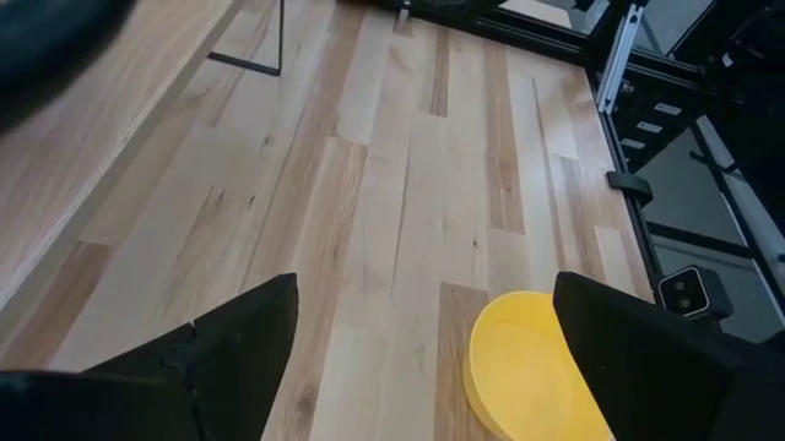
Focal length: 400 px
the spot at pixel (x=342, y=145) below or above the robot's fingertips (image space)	Above.
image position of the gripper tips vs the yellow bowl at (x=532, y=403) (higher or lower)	Higher.
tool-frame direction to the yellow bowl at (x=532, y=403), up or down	Down.
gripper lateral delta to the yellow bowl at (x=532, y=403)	3.8 in right.
